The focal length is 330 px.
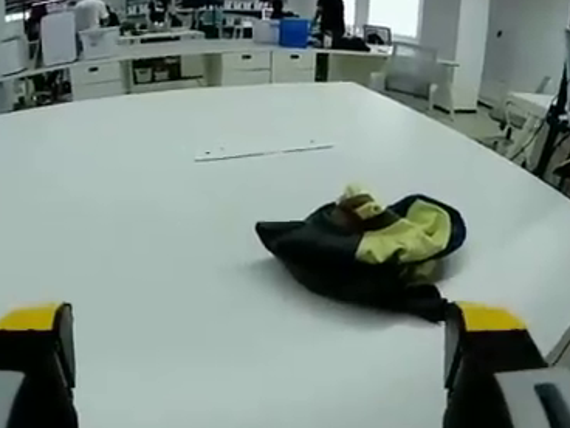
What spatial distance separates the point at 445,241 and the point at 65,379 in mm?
373

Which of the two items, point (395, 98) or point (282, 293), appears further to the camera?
point (395, 98)

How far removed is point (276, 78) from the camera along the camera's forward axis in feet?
8.00

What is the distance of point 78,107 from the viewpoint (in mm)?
885

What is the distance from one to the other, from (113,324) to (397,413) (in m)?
0.28

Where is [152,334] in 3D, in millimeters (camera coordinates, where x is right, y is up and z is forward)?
(-124, -120, 285)

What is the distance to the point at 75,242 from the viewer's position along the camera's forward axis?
37.4 cm

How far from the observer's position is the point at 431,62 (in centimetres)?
255.6

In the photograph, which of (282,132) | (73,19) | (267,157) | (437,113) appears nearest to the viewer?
(267,157)

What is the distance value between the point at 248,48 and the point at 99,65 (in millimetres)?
1143

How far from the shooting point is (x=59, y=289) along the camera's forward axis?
30.6 centimetres

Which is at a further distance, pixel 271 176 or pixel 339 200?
pixel 271 176

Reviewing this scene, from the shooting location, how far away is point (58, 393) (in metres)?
0.07

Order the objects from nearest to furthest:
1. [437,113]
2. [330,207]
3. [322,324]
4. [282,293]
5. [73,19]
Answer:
[322,324] → [282,293] → [330,207] → [73,19] → [437,113]

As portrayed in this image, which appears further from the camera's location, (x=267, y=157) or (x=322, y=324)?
(x=267, y=157)

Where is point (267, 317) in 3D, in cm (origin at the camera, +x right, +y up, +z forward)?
(-1.6, -10.4, 31.9)

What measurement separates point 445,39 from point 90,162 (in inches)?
178.83

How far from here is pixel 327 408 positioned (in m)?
0.24

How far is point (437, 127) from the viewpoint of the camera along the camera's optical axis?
2.852 ft

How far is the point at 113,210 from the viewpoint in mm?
446

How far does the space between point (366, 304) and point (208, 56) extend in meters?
2.84

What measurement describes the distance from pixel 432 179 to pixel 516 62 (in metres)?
4.83

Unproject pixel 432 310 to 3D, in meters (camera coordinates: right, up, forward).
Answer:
(0.158, -0.107, 0.314)
